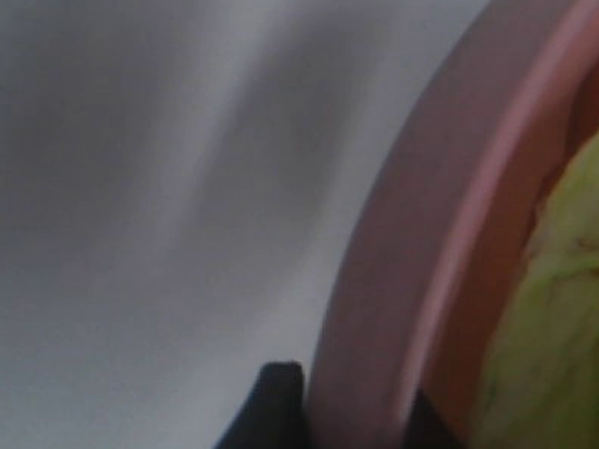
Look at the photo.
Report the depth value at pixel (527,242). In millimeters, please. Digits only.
120

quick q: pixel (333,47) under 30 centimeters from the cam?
yes

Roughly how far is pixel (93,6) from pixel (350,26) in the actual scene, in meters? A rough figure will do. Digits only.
0.09

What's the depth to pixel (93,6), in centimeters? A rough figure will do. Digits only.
20

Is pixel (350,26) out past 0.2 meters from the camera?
yes

